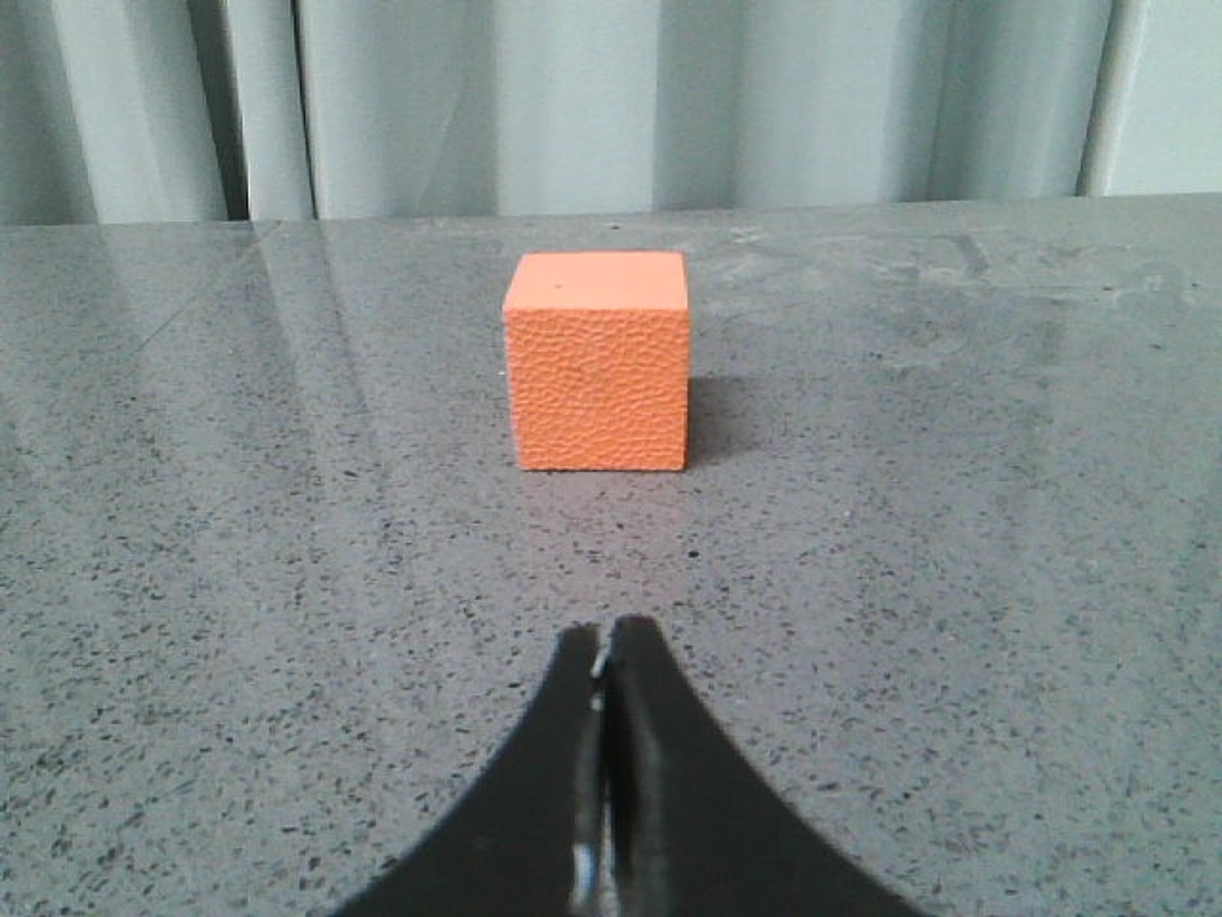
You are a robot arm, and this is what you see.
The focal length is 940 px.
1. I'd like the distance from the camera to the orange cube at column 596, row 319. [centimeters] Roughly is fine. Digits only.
30
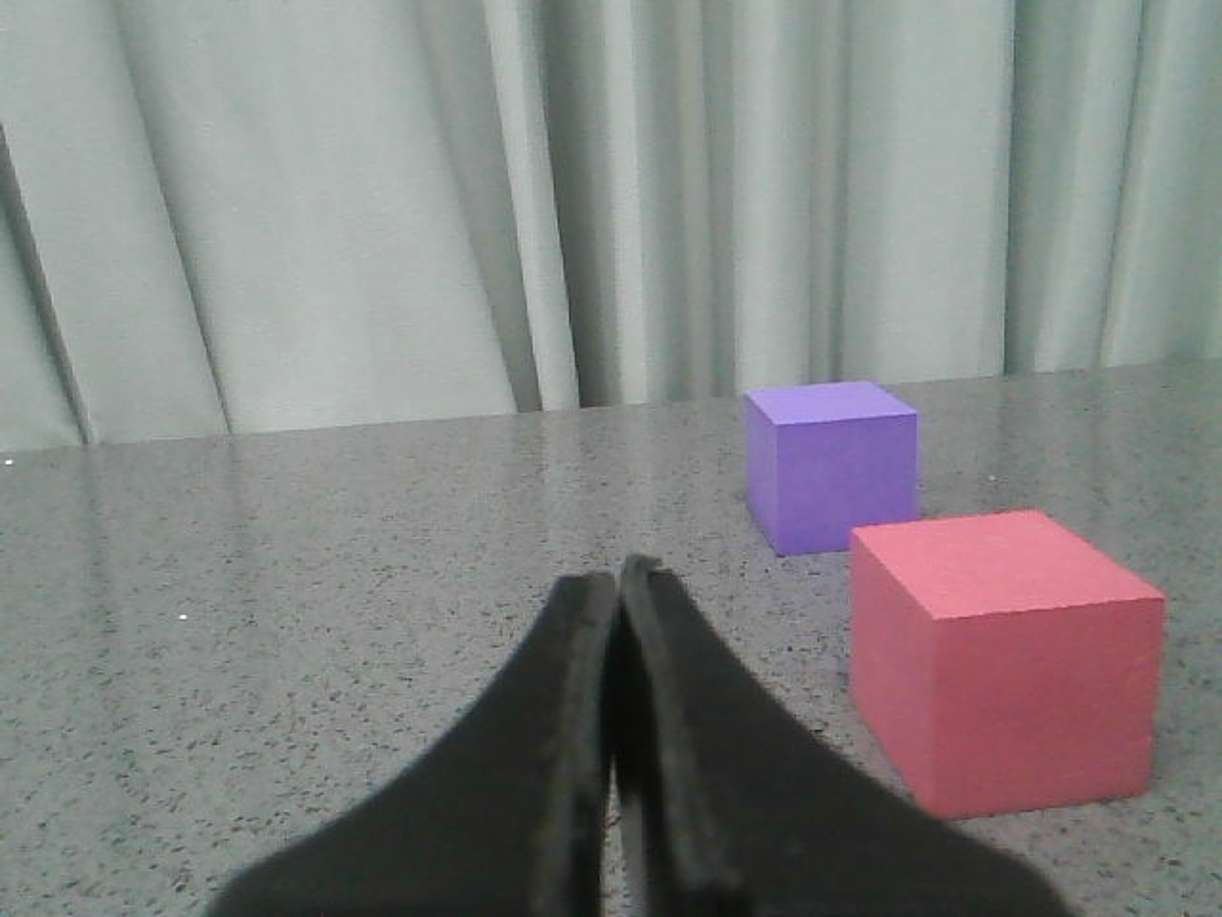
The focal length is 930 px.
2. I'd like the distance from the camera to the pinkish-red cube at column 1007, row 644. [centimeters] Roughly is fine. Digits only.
23
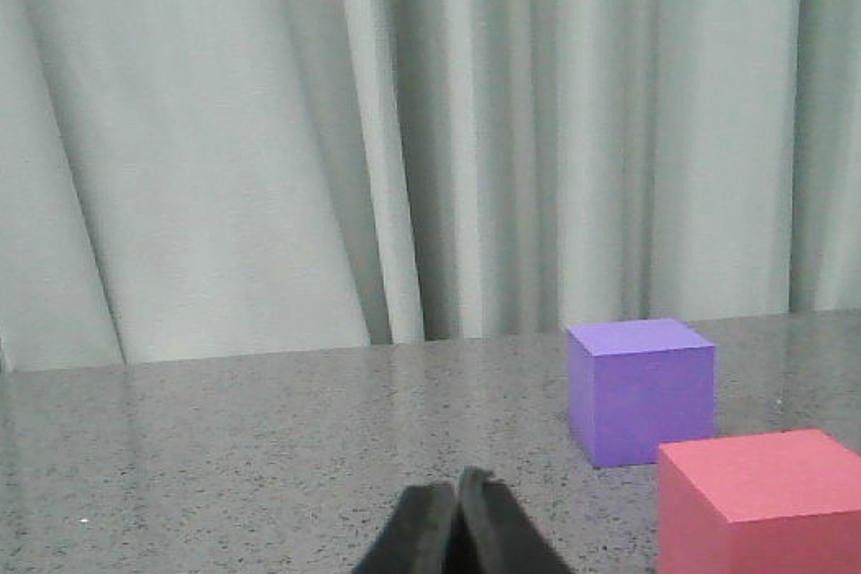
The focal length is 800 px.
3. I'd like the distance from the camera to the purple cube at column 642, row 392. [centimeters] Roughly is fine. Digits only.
40
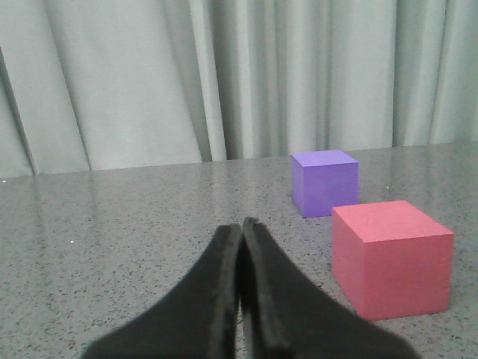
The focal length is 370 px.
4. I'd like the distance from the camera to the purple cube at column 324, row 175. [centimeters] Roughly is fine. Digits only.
40
